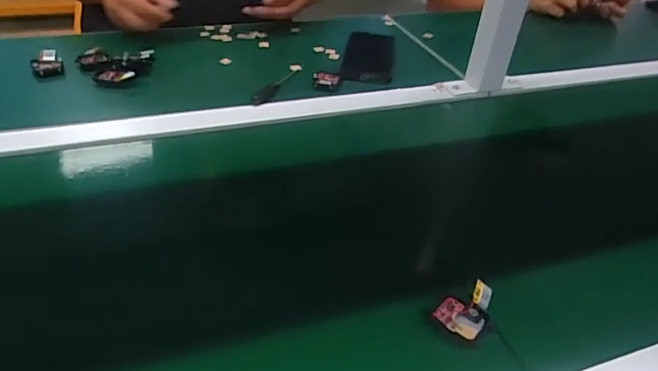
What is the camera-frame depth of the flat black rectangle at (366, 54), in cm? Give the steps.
Edge pixels: (342, 57), (393, 57)
Real span across the line of sight ≈ 8.2 cm
Apparent span = 393 - 342 = 51 px
Focal length ≈ 500 px
Distance from the camera = focal length * real span / apparent span = 500 * 8.2 / 51 = 80.4 cm
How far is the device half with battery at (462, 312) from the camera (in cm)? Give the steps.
Edge pixels: (487, 284), (449, 330)
Real span across the line of sight ≈ 4.9 cm
Apparent span = sqrt((487 - 449)^2 + (330 - 284)^2) = 60 px
Distance from the camera = focal length * real span / apparent span = 500 * 4.9 / 60 = 40.8 cm
